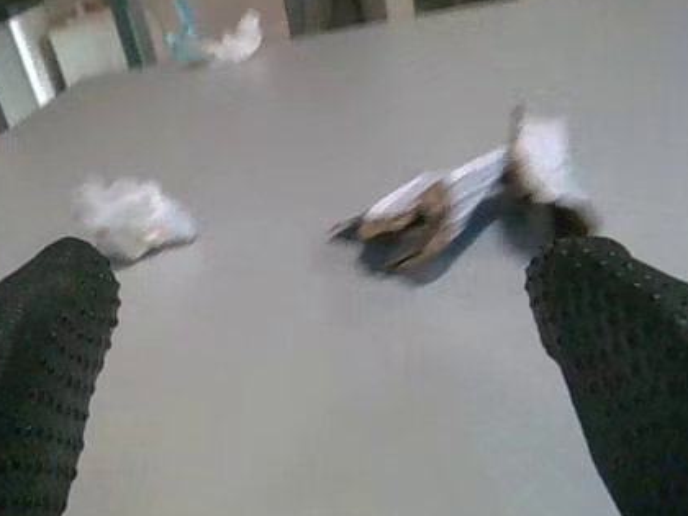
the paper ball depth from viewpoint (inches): 14.4
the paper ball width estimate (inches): 2.5
